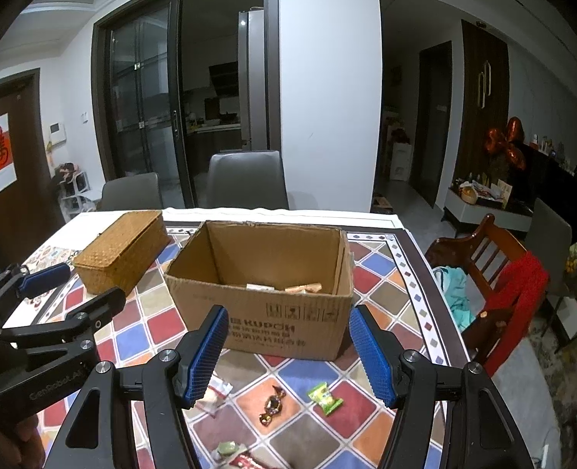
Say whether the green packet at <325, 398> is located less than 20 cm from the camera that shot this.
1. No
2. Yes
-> 1
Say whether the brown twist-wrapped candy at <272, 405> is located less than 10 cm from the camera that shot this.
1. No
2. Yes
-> 1
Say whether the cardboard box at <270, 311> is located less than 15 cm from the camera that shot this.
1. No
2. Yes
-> 1
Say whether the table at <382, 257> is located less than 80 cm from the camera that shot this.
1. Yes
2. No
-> 1
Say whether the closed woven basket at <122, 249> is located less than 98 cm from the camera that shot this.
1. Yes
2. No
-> 1
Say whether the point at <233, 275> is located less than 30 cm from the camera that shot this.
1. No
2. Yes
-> 1
